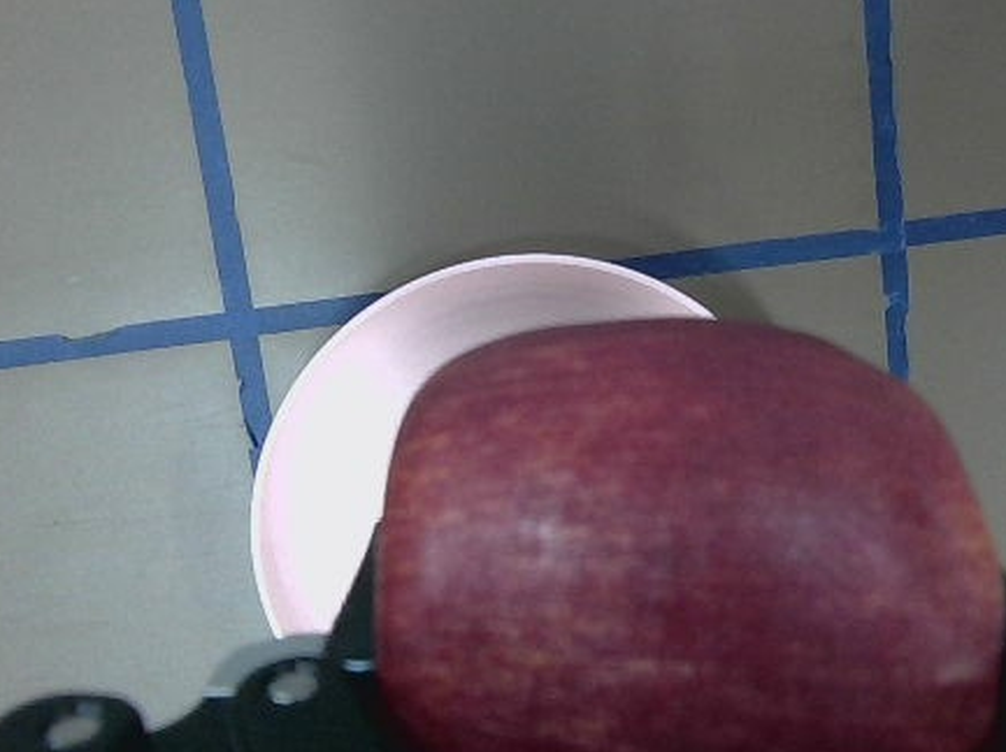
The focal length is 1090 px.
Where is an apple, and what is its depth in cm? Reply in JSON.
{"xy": [691, 576], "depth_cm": 10.7}
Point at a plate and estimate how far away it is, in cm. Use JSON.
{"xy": [328, 449], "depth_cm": 39.0}
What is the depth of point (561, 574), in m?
0.109
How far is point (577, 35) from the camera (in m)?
0.386
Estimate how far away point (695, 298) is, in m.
0.405
